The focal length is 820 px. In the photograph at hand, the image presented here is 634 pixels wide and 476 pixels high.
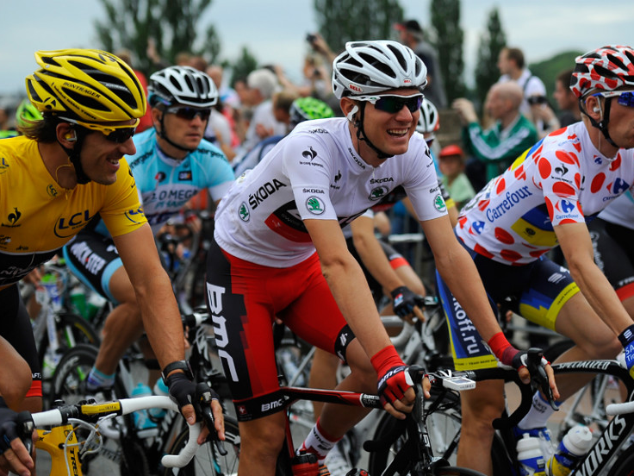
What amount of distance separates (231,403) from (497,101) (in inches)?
191

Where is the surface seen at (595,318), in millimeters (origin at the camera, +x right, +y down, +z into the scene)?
(1408, 407, 4160)

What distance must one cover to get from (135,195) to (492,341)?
5.43ft

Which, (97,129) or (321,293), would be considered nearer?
(97,129)

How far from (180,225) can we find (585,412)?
4.92 m

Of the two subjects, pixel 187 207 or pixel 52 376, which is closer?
pixel 52 376

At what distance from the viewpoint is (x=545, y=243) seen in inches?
169

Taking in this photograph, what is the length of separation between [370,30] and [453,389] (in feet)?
119

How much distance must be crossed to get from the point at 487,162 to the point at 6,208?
635 centimetres

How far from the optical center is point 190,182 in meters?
5.59

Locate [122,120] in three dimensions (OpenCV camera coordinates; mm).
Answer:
(-732, -443, 3104)

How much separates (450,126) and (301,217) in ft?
29.8

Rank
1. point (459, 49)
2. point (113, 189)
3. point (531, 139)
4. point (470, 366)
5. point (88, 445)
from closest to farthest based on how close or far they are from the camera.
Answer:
point (88, 445) → point (113, 189) → point (470, 366) → point (531, 139) → point (459, 49)

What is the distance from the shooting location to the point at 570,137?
4.11 m

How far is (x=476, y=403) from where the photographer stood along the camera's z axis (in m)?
3.99

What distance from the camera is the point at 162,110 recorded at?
5500 mm

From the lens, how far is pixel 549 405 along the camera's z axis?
415cm

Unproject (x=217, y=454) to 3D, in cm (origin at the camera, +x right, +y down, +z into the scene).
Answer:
(-47, 103, 390)

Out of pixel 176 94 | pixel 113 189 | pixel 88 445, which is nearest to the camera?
pixel 88 445

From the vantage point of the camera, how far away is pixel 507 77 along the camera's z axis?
995cm

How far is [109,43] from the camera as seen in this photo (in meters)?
28.8

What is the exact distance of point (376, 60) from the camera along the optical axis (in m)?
3.37

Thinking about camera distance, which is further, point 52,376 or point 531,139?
point 531,139
